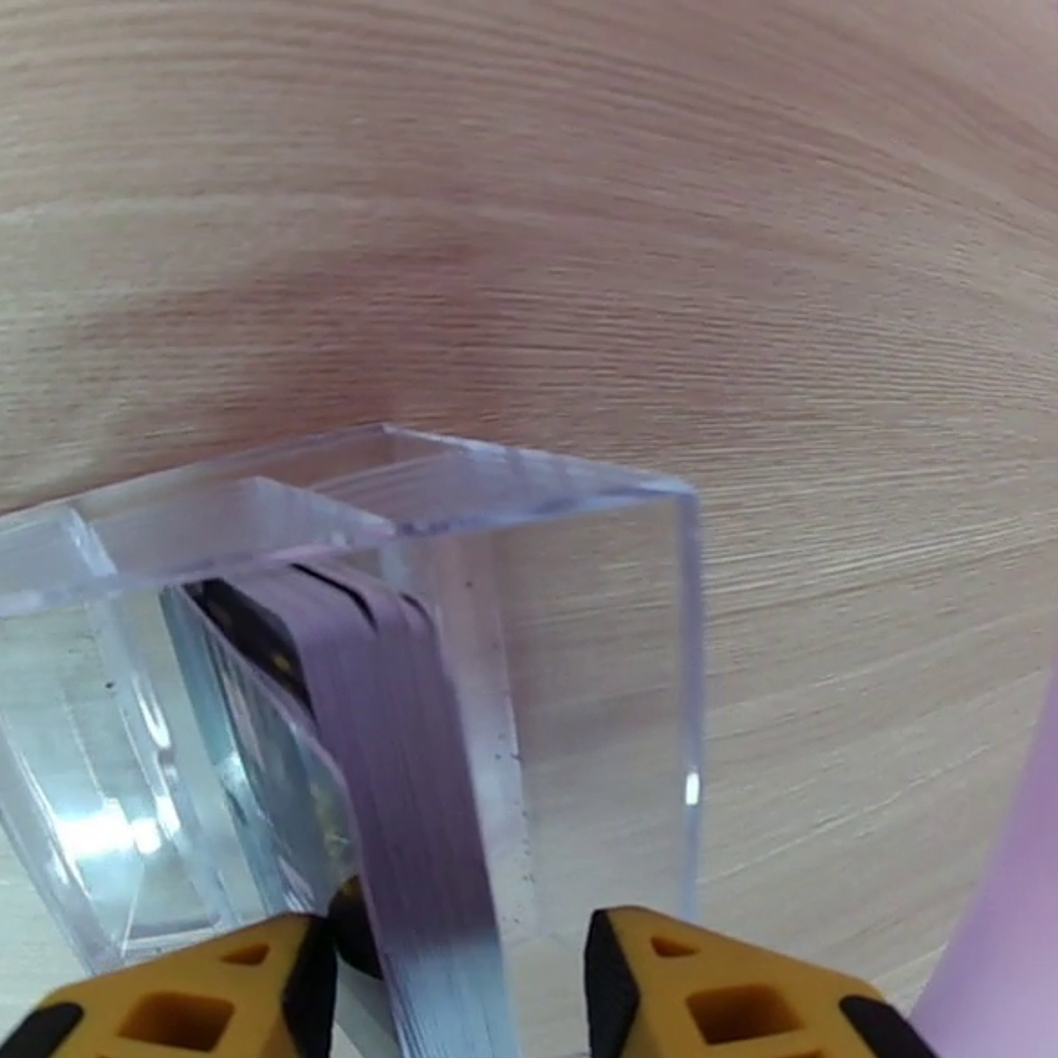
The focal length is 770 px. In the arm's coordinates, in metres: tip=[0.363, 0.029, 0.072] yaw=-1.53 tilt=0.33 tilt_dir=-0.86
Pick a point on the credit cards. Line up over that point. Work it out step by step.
Credit cards: pixel (399, 777)
Going straight down, the gripper lands at: (474, 944)
Gap right in the image ≈ -0.009 m
Gap up in the image ≈ 0.030 m
Image right, in the arm's axes = (cos(yaw), sin(yaw)) = (cos(-1.53), sin(-1.53)) = (0.041, -0.999)
Image up, in the arm's axes = (-sin(yaw), cos(yaw)) = (0.999, 0.041)
Move = gap right × image right + gap up × image up = -0.009 × (0.041, -0.999) + 0.030 × (0.999, 0.041) = (0.030, 0.010) m
New position = tip + move = (0.363, 0.029) + (0.030, 0.010) = (0.393, 0.039) m
Distance to move = √(0.030² + 0.010²) = 0.032 m
Lined up to begin with (within 0.02 m)? 0.032 ≥ 0.02, so no
